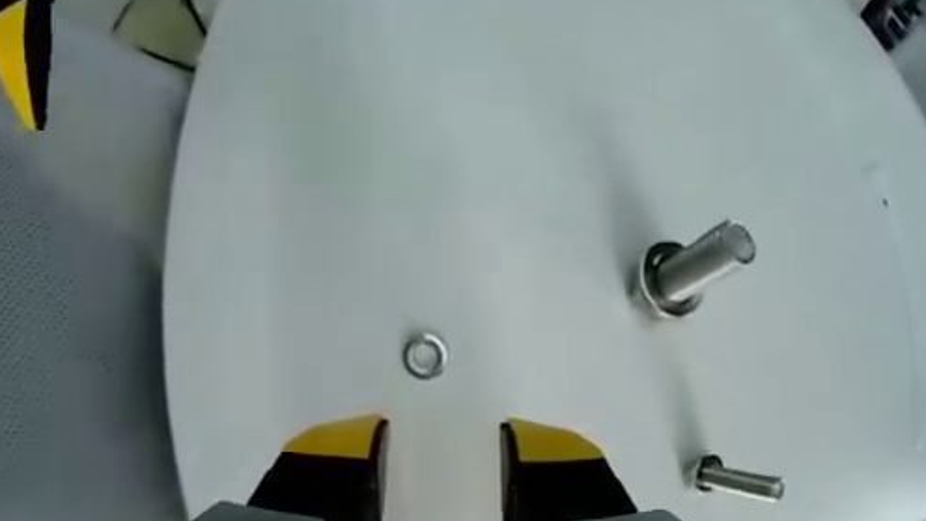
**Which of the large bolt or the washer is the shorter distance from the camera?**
the large bolt

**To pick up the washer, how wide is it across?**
about 0.019 meters

